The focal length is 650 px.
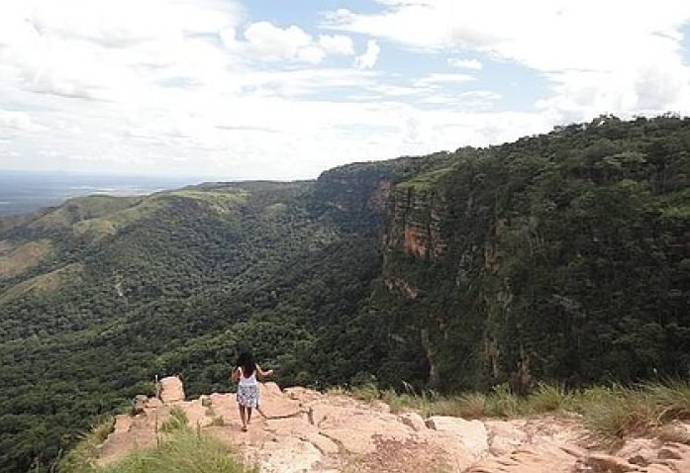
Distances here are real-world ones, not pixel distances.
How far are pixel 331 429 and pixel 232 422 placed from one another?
1639mm

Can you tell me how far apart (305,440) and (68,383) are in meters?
55.2

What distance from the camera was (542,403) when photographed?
29.6ft

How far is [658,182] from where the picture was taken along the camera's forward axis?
2966 cm

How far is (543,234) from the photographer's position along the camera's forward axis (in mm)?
31836

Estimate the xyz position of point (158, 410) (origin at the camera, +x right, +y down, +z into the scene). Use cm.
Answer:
(-295, 275, 1034)

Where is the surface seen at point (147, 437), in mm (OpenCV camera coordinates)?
(-2700, 2748, 8908)

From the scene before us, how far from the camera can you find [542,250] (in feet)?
104

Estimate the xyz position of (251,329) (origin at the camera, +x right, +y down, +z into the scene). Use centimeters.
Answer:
(-850, 846, 5966)

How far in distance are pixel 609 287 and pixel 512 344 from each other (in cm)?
529

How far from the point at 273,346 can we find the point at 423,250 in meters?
15.6

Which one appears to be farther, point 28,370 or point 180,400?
point 28,370

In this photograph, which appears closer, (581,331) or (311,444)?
(311,444)

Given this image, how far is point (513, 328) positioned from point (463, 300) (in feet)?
33.9

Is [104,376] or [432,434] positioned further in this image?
[104,376]

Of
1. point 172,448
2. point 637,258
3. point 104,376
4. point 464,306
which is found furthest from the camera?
point 104,376

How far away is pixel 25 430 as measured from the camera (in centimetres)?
4142

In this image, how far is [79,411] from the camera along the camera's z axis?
145 feet

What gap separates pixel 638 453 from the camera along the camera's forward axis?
19.7 ft

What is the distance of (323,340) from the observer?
5100 centimetres

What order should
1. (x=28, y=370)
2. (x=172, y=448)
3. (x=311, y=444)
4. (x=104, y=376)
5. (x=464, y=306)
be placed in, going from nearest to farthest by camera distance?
(x=172, y=448) < (x=311, y=444) < (x=464, y=306) < (x=104, y=376) < (x=28, y=370)

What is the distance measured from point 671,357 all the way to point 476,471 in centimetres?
2005

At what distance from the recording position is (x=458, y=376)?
35.2 m
